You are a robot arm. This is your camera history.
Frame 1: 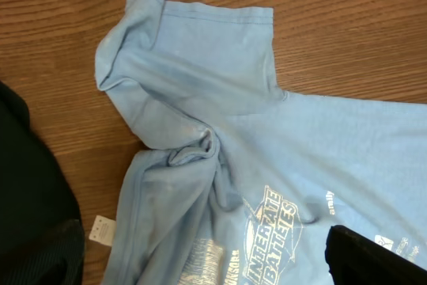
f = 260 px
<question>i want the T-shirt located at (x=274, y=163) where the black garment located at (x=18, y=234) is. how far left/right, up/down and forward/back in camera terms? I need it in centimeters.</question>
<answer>left 25.5 centimeters; down 6.9 centimeters; back 1.7 centimeters</answer>
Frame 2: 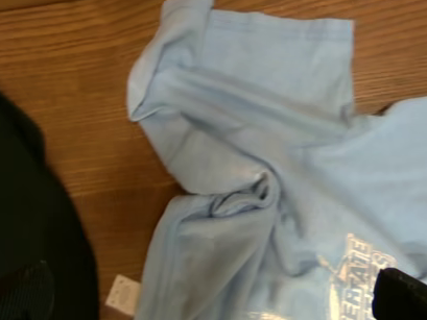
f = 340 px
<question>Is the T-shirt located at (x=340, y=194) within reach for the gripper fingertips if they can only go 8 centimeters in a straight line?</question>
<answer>no</answer>
